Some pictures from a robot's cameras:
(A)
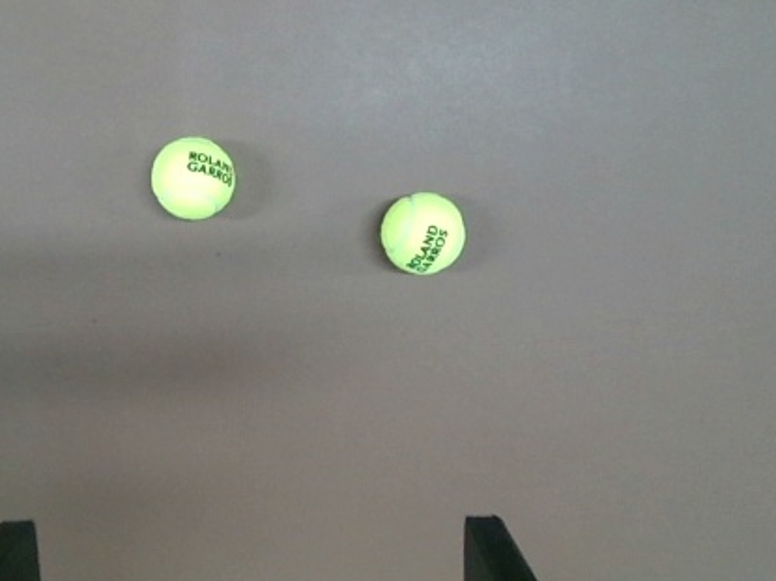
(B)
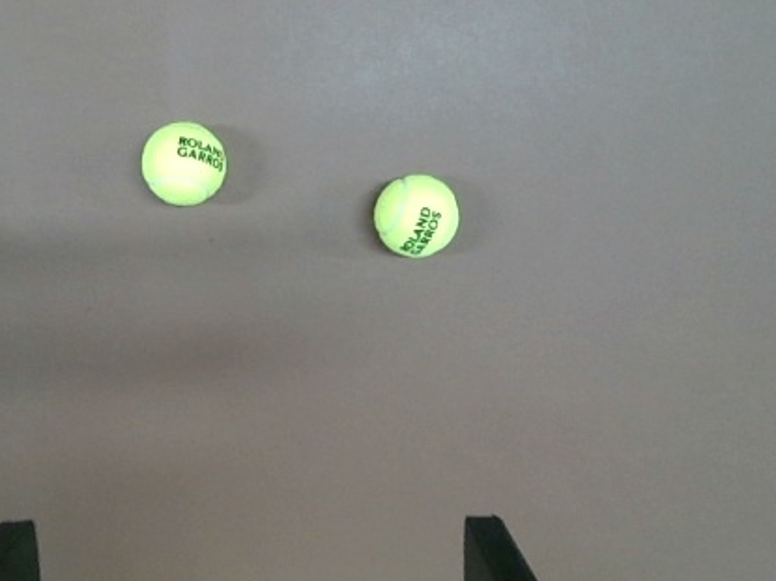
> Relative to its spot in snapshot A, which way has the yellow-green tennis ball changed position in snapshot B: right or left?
left
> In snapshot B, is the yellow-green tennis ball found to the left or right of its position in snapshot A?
left
